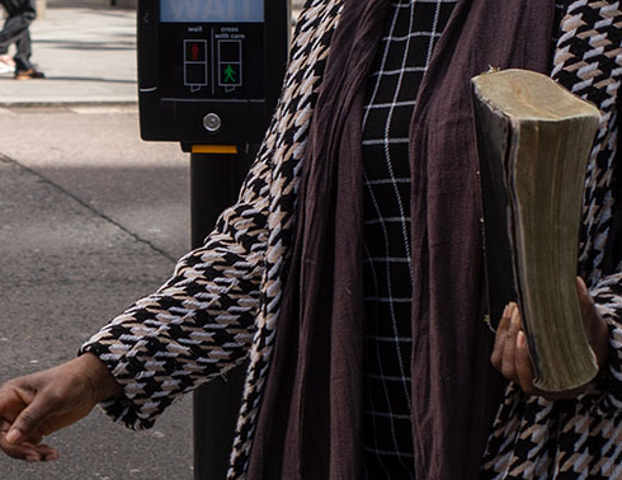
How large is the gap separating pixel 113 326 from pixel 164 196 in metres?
7.30

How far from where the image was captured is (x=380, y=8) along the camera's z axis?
80.7 inches

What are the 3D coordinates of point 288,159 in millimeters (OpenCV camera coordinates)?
(-25, -91, 2049)

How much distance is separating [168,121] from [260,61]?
193mm

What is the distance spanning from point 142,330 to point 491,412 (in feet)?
1.55

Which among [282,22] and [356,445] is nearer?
[356,445]

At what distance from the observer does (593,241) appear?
1869 mm

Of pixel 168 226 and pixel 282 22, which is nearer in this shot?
pixel 282 22

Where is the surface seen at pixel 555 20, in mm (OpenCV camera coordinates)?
(255, -229, 1898)

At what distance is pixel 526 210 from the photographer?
1532 millimetres

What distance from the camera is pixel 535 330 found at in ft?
5.30

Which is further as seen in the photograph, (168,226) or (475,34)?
(168,226)

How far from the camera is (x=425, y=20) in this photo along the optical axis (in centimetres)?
204

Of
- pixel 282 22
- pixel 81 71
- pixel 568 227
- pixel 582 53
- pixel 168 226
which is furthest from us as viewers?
pixel 81 71

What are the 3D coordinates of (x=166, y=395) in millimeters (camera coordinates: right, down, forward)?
(-167, 180, 2130)

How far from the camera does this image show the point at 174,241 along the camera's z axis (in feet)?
26.8

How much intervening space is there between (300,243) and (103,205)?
7.18m

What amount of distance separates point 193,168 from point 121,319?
3.67 feet

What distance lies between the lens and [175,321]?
213 centimetres

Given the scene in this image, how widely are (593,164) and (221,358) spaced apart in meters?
0.54

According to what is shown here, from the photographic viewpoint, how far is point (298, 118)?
6.73 ft

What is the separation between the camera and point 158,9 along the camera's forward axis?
316 cm

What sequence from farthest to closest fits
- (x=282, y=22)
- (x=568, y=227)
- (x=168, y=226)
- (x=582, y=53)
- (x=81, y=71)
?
(x=81, y=71), (x=168, y=226), (x=282, y=22), (x=582, y=53), (x=568, y=227)
